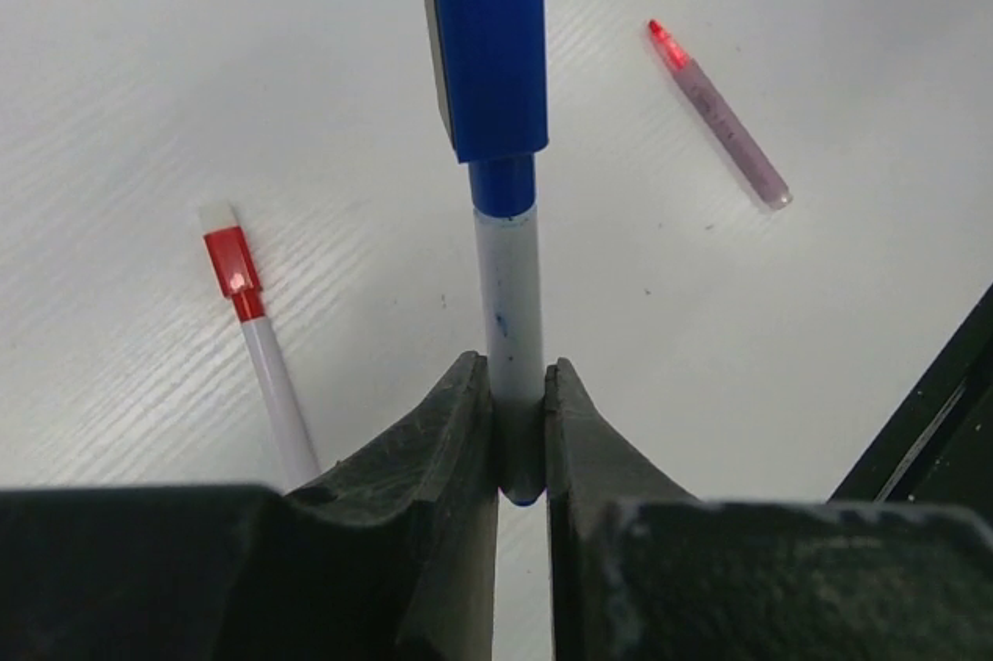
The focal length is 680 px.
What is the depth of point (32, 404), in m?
0.226
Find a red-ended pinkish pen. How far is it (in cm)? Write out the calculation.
Position in the image: (704, 96)
Endpoints: (650, 21), (784, 206)
Size in the image = √((784 - 650)² + (206 - 21)²) = 228 px
True size ≈ 10.5 cm
Depth = focal length × true size / size in the image = 680 × 10.5 / 228 = 31.3 cm
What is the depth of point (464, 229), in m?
0.276
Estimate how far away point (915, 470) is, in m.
0.342
